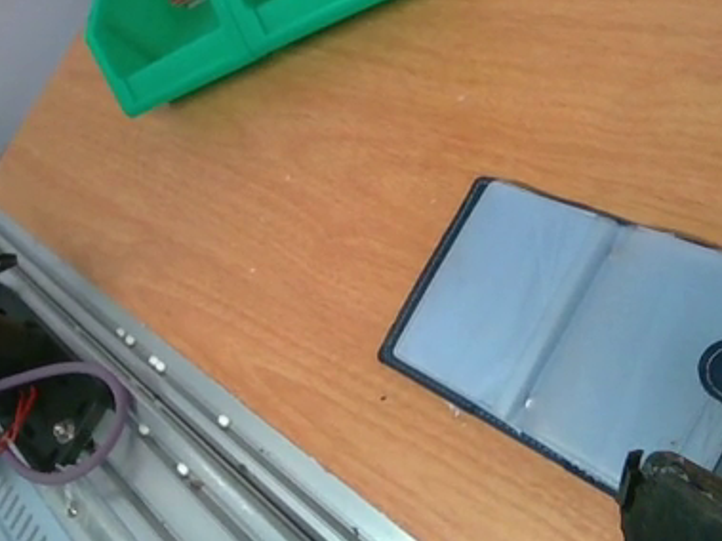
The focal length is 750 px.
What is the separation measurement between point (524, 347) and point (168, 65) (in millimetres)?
309

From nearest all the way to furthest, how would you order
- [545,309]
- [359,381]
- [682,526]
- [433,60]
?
[682,526] < [545,309] < [359,381] < [433,60]

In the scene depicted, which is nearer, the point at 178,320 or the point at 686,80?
the point at 686,80

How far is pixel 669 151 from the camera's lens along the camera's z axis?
0.334 metres

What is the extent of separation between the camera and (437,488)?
33.2cm

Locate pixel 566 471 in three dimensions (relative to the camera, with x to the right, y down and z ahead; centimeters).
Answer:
(7.9, 7.8, 30.7)

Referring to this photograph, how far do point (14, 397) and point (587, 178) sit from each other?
1.247ft

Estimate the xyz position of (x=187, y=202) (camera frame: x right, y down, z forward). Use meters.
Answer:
(-0.117, -0.046, 0.496)

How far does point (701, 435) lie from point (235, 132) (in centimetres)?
33.3

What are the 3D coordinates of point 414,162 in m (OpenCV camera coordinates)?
(0.028, -0.058, 0.405)

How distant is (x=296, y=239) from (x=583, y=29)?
7.32 inches

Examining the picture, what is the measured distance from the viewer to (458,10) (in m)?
0.429

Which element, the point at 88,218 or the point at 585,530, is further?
the point at 88,218

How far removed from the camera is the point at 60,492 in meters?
0.452

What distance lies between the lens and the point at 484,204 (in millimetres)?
358

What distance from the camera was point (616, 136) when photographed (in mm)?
350

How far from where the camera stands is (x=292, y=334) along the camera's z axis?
1.332 feet

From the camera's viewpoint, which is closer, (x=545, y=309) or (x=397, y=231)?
(x=545, y=309)

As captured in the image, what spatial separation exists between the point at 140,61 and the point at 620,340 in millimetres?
383

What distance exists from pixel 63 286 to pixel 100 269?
4.0cm

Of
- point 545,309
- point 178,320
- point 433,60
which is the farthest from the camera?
point 178,320

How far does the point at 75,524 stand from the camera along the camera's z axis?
43.5 centimetres

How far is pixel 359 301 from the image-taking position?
391 millimetres
